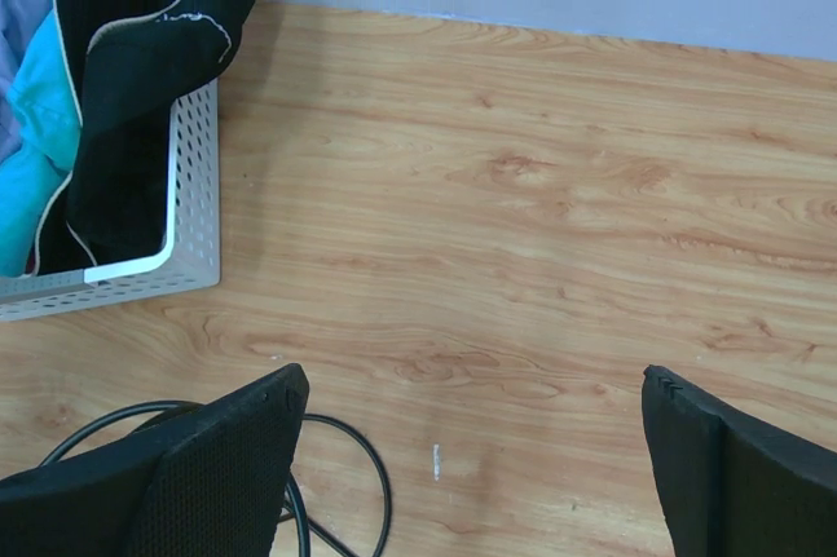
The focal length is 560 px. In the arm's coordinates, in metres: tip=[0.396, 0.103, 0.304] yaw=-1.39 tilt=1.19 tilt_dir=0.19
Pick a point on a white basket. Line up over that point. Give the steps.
White basket: at (180, 270)
Going straight down, the gripper lands at: (505, 454)
Offset right in the picture: about -0.246 m
Offset up in the picture: about 0.133 m
Picture right, in the arm's axes = (cos(yaw), sin(yaw)) = (cos(-1.39), sin(-1.39)) = (0.180, -0.984)
Picture up, in the arm's axes = (-sin(yaw), cos(yaw)) = (0.984, 0.180)
Move = offset right * picture right + offset up * picture up = -0.246 * (0.180, -0.984) + 0.133 * (0.984, 0.180) = (0.087, 0.266) m
Target = tip + move = (0.396, 0.103) + (0.087, 0.266) = (0.483, 0.369) m
Length of the move = sqrt(0.087^2 + 0.266^2) = 0.280 m
Lined up before moving (within 0.02 m)? 0.280 >= 0.02, so no
